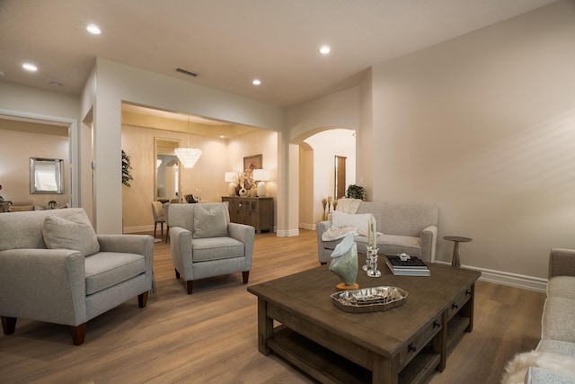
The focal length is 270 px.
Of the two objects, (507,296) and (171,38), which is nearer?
(507,296)

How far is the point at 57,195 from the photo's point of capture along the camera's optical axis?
683 cm

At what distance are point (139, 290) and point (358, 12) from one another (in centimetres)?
343

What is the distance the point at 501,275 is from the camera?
3.08m

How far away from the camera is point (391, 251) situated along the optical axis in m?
3.11

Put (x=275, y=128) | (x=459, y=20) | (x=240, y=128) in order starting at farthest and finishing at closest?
1. (x=240, y=128)
2. (x=275, y=128)
3. (x=459, y=20)

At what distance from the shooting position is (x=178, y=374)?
5.16 ft

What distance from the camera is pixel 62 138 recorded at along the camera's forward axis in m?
6.91

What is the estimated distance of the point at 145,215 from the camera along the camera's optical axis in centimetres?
680

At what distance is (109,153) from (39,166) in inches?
179

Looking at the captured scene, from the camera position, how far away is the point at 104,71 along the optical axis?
378 cm

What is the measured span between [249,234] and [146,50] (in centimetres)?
278

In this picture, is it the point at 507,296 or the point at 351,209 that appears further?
the point at 351,209

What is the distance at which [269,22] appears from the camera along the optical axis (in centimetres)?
297

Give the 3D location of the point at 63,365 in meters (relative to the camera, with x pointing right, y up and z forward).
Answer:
(-1.37, -1.06, 1.65)

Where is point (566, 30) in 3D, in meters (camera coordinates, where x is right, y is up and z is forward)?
(2.80, 1.62, 2.71)

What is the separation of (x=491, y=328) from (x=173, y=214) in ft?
10.7

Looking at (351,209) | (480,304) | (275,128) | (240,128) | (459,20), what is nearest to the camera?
(480,304)

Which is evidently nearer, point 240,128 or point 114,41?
point 114,41

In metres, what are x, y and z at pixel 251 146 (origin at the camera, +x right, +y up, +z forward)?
(-1.00, 1.26, 7.43)

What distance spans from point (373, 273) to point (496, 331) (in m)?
1.06

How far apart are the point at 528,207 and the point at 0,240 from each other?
15.8 ft

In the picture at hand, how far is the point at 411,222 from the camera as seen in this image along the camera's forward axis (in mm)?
3498
